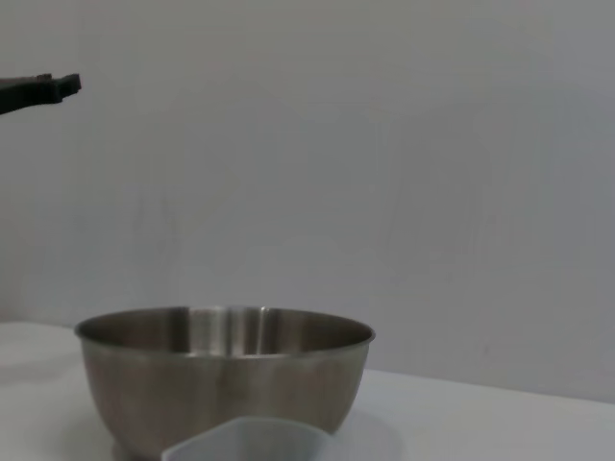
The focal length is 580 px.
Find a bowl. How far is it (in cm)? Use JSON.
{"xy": [224, 375], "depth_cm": 37.2}
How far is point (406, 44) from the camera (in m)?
0.670
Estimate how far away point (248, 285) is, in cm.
77.0
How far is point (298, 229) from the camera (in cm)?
73.7
